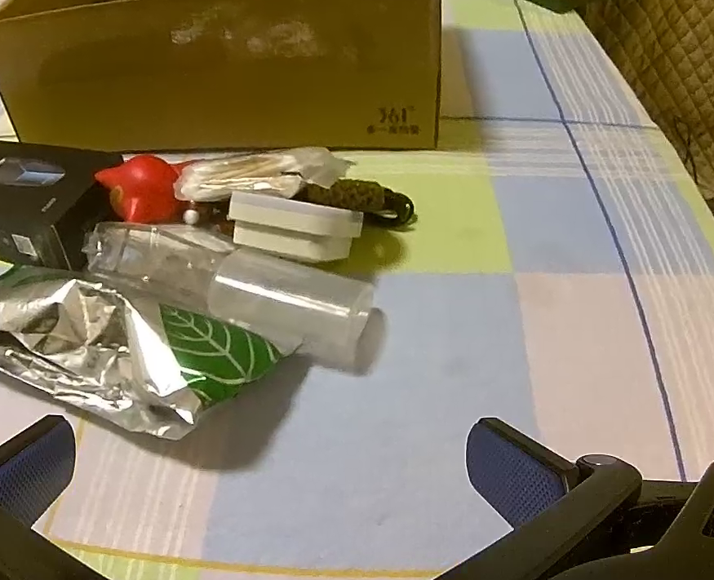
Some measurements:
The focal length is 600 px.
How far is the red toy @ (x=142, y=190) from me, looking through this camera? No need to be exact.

0.34 meters

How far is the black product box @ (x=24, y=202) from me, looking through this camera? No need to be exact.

0.33 meters

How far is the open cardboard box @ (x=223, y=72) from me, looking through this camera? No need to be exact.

0.39 meters

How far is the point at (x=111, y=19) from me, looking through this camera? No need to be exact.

0.35 meters

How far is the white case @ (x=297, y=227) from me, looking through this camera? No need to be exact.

0.31 meters

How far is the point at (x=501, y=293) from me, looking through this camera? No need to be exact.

0.34 meters

